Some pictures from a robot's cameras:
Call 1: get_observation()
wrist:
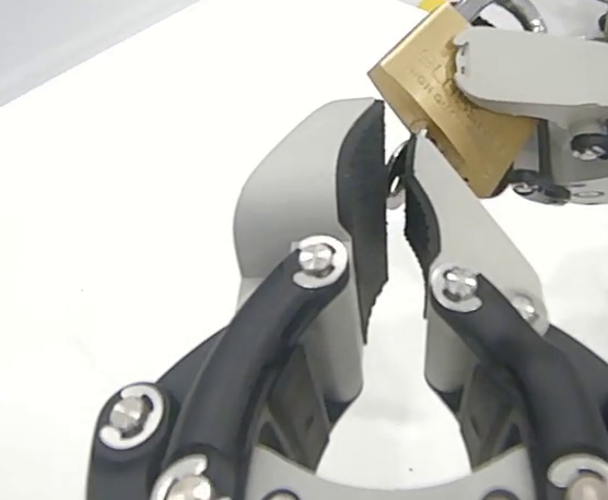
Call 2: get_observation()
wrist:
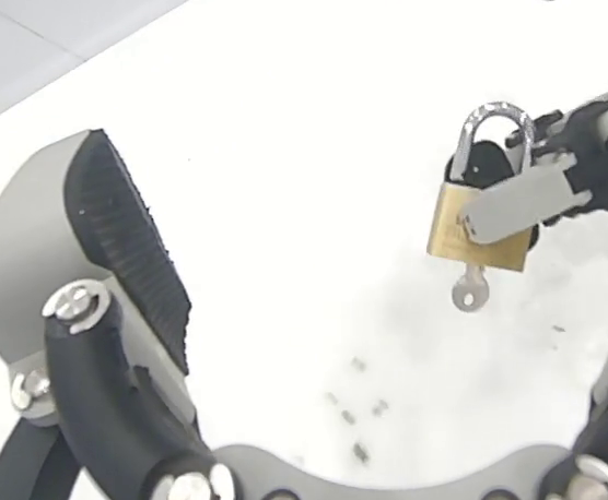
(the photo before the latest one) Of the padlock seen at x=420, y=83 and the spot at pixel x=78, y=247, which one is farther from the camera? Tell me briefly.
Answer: Probably the spot at pixel x=78, y=247.
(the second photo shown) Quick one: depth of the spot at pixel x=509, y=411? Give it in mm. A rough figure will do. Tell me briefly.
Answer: Depth: 296mm.
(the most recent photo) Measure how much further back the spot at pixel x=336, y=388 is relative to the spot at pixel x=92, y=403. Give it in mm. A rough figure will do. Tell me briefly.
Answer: 237mm farther.
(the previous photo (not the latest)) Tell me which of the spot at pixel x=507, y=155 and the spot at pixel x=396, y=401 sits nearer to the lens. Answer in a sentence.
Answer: That would be the spot at pixel x=507, y=155.
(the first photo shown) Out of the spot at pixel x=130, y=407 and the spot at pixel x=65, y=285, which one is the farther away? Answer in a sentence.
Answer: The spot at pixel x=65, y=285 is more distant.
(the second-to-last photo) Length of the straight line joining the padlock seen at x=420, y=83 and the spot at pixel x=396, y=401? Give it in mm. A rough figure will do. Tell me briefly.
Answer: Roughly 247mm.
